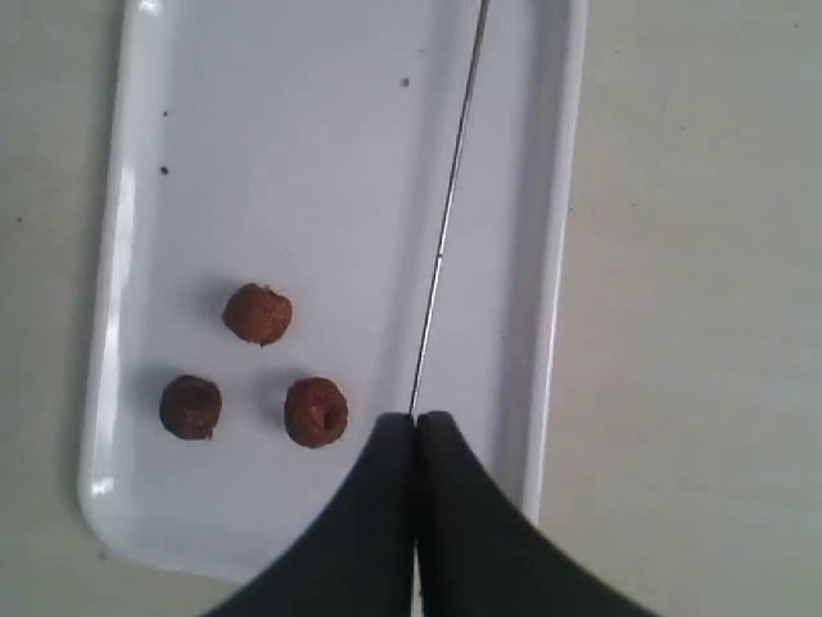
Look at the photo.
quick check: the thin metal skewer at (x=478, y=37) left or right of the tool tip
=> Right.
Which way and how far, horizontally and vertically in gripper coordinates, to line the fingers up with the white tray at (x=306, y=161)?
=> 4.2 centimetres left and 2.9 centimetres up.
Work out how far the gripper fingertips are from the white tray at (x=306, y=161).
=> 17.1 centimetres.
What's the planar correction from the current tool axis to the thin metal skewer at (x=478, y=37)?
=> 2.7 centimetres right and 7.6 centimetres up.
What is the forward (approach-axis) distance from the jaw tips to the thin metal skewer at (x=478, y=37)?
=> 16.2 centimetres.
